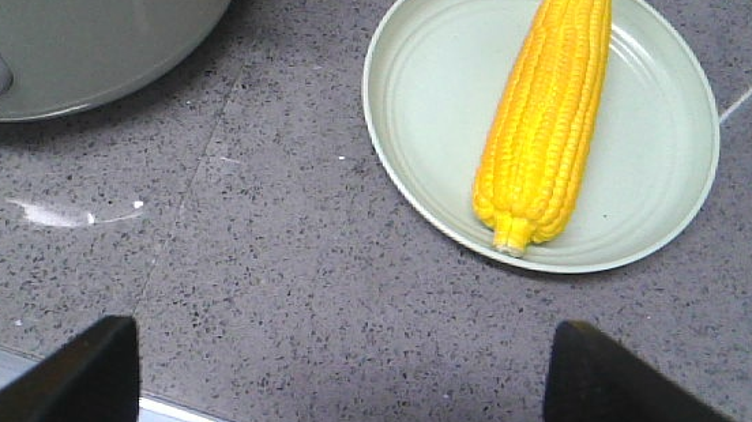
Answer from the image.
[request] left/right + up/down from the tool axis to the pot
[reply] 4.8 in to the left, then 1.6 in up
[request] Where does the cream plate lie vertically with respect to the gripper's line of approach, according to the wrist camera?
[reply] 0.6 in up
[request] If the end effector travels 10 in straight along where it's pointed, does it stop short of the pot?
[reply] No
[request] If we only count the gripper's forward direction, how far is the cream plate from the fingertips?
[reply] 11.9 in
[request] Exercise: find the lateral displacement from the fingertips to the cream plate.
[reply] 2.4 in to the right
